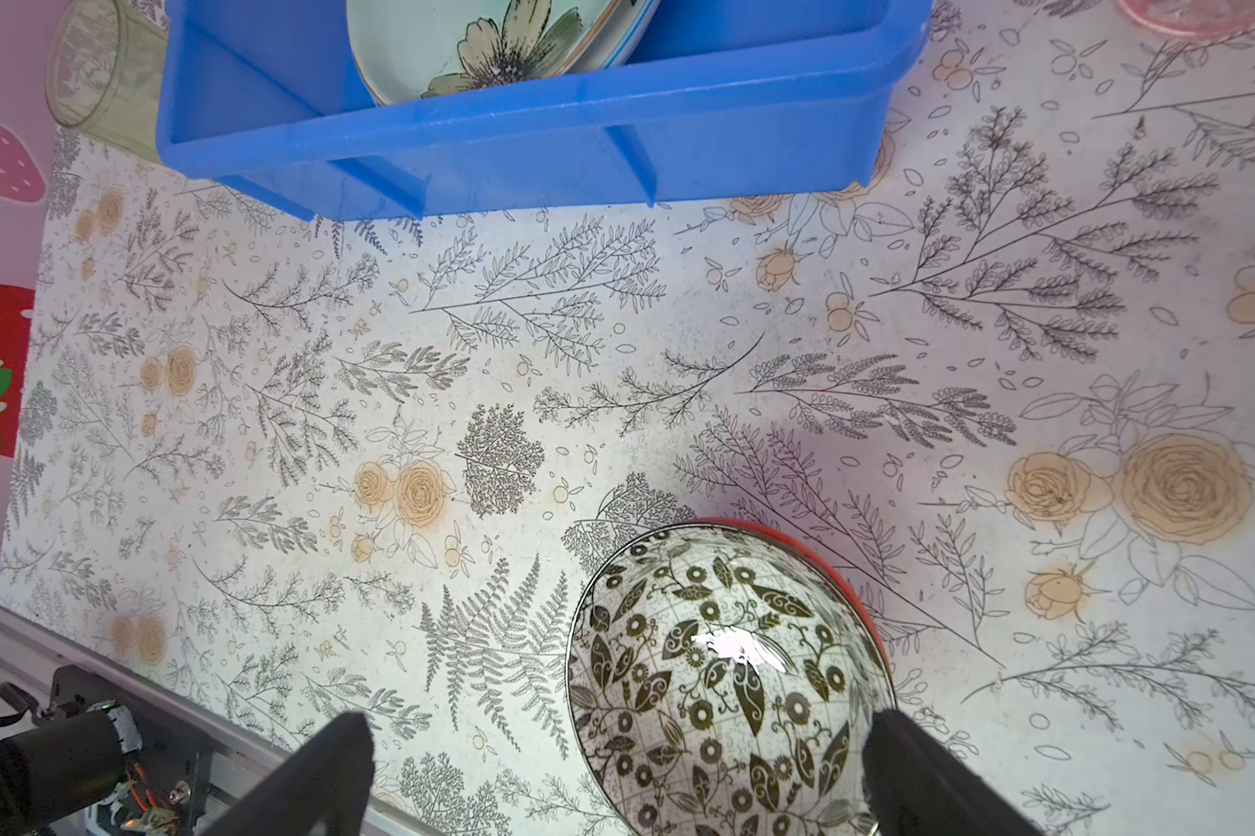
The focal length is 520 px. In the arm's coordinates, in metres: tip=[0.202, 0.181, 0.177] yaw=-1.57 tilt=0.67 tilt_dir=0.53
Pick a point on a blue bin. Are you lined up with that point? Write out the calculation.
Blue bin: pixel (744, 104)
Where the gripper would land if it went straight down: (734, 606)
Error right in the picture ≈ 0.018 m
Error up in the picture ≈ 0.163 m
Picture right, in the arm's axes = (cos(yaw), sin(yaw)) = (cos(-1.57), sin(-1.57)) = (0.001, -1.000)
Picture up, in the arm's axes = (-sin(yaw), cos(yaw)) = (1.000, 0.001)
Move = error right · picture right + error up · picture up = 0.018 · (0.001, -1.000) + 0.163 · (1.000, 0.001) = (0.163, -0.018) m
Goal = tip + move = (0.202, 0.181) + (0.163, -0.018) = (0.365, 0.163) m
Distance to move = √(0.163² + (-0.018)²) = 0.164 m
Lined up (within 0.02 m)? 0.164 ≥ 0.02, so no
